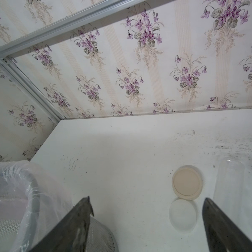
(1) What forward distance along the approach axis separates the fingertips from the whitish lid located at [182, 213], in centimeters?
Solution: The whitish lid located at [182, 213] is 16.4 centimeters ahead.
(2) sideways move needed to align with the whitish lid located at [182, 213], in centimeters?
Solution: From here, 9.2 centimeters right.
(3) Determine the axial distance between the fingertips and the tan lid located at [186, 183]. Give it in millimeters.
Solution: Close to 224 millimeters.
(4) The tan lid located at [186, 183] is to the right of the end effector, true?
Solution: yes
